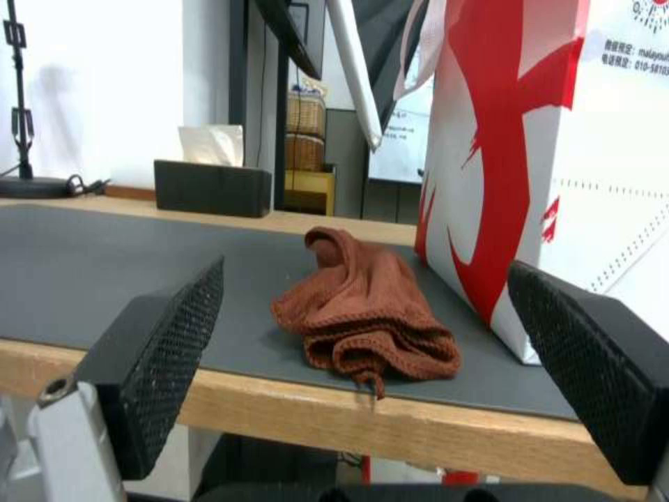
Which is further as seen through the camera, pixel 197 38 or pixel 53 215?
pixel 197 38

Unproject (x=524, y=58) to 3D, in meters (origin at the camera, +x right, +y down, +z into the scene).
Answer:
(0.159, -0.122, 0.283)

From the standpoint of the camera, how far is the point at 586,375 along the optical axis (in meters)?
0.10

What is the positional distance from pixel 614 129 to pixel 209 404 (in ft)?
1.14

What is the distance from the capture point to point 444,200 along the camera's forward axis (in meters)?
0.44

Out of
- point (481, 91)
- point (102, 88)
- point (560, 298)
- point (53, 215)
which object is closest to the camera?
point (560, 298)

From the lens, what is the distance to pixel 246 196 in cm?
71.4

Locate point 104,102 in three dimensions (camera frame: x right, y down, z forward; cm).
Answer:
(-60.2, -29.2, 88.3)

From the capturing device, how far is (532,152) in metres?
0.28

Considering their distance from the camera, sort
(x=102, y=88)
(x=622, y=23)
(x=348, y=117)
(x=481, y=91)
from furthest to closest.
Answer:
(x=348, y=117), (x=102, y=88), (x=481, y=91), (x=622, y=23)

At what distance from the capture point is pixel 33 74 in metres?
0.88

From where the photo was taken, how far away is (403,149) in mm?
2237

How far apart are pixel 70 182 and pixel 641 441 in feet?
3.21

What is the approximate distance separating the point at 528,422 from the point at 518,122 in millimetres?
185

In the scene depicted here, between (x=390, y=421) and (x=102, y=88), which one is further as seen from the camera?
(x=102, y=88)

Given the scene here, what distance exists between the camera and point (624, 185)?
0.27 meters

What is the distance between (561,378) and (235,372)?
0.716ft

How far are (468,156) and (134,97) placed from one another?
34.29 inches

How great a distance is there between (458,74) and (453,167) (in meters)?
0.08

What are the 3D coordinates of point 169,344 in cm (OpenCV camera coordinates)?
(-3.8, 1.6, 7.8)

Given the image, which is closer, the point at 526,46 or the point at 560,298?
the point at 560,298

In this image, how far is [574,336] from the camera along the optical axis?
9.8 cm

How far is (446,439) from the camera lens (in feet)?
0.81
